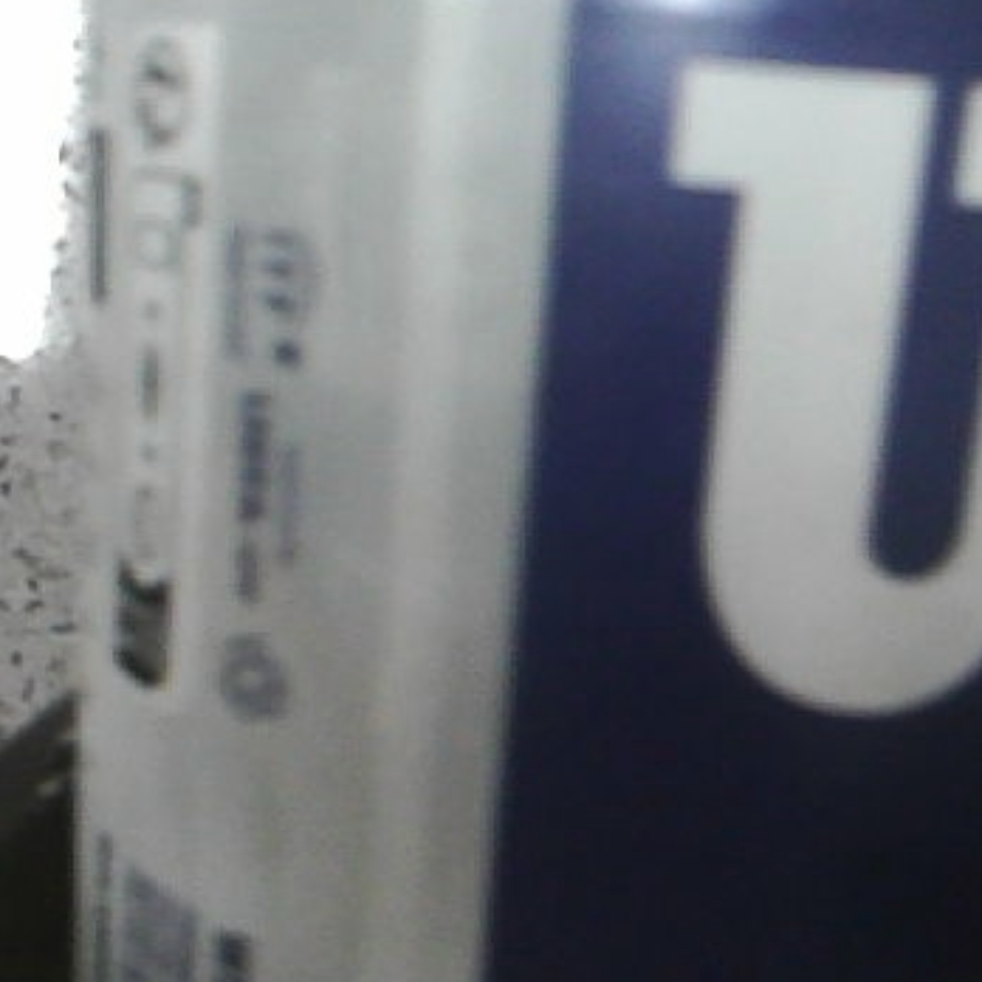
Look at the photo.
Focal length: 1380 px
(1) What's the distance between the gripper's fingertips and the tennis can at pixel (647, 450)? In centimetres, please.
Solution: approx. 5.9cm
